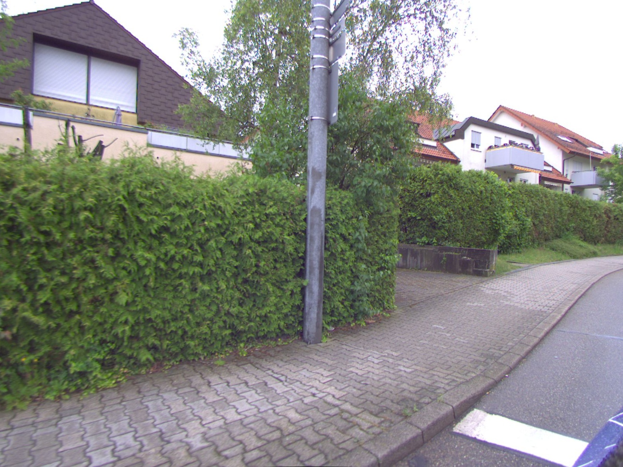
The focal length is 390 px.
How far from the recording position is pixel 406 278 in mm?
10477

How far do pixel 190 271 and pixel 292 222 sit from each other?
1.49 metres

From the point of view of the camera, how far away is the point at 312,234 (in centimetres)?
486

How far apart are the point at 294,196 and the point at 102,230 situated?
2249 mm

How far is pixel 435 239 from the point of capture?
12952 millimetres

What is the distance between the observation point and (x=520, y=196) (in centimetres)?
1813

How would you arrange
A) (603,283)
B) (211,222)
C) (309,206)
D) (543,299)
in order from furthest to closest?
(603,283)
(543,299)
(309,206)
(211,222)

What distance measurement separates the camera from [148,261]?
3.58m

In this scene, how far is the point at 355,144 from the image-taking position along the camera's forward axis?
6.75 m

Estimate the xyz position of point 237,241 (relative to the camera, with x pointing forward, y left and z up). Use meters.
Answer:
(4.28, 0.82, -0.08)

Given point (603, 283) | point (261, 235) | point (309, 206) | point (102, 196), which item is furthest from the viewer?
point (603, 283)

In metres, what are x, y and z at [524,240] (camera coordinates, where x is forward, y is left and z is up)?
(17.94, -9.85, -0.32)

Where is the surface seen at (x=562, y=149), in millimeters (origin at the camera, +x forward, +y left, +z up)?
(36037, -23421, 7586)

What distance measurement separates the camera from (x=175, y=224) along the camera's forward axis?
148 inches

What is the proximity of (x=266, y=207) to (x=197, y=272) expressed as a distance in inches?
42.4

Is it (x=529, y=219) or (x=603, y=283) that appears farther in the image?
(x=529, y=219)

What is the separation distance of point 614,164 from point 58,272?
50.6 meters

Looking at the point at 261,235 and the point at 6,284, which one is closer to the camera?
the point at 6,284

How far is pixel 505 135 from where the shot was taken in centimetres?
2981

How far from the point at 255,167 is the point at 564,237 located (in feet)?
73.7

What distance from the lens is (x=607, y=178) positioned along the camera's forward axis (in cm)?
3397

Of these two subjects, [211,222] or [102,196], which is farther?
[211,222]

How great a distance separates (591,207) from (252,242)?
26.2m
